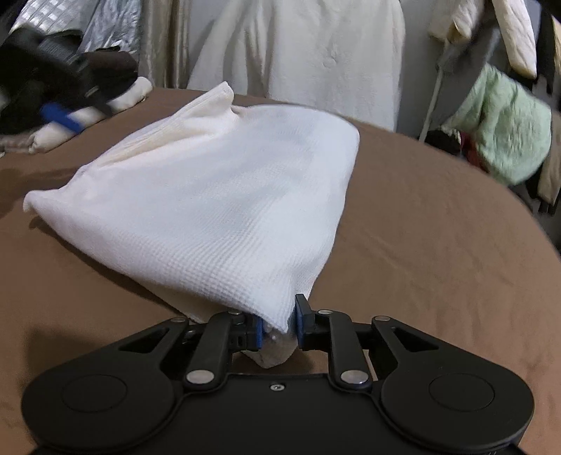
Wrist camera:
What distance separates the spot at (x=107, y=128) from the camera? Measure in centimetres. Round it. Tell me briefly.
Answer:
The spot at (x=107, y=128) appears at a camera distance of 37 cm.
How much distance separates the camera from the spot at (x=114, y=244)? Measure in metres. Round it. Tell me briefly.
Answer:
From where the picture was taken, the spot at (x=114, y=244) is about 0.14 m away.
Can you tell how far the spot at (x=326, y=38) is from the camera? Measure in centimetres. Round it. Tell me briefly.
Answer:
The range from the camera to the spot at (x=326, y=38) is 68 cm.
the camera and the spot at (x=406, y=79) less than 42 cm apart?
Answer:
No
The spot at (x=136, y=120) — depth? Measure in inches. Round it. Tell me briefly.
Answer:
The spot at (x=136, y=120) sits 15 in from the camera.
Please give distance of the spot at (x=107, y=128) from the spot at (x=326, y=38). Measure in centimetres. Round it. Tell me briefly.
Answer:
The spot at (x=107, y=128) and the spot at (x=326, y=38) sit about 77 cm from each other.
